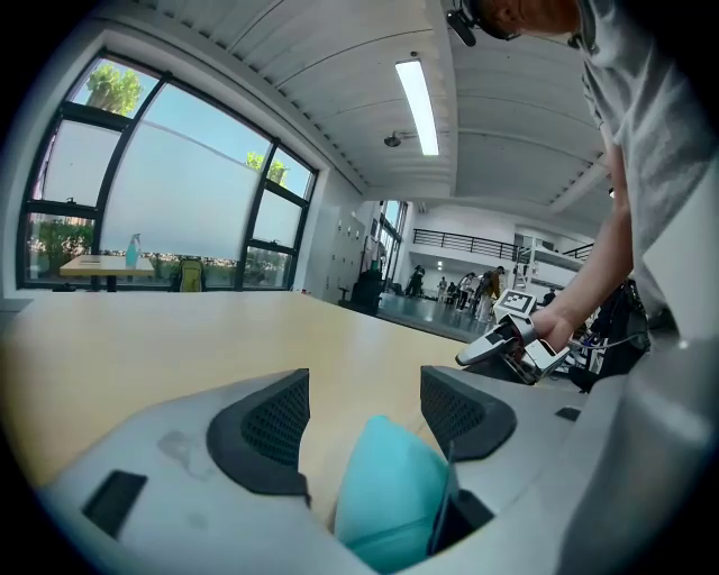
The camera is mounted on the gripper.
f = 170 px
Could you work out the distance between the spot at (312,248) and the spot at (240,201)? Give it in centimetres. 121 centimetres
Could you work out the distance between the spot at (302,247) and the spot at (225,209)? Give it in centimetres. 127 centimetres
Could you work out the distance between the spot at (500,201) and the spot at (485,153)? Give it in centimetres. 113 centimetres
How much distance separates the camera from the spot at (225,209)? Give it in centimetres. 156 centimetres
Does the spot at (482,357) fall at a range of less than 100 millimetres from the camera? nope
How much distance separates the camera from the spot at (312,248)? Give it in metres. 2.55 metres
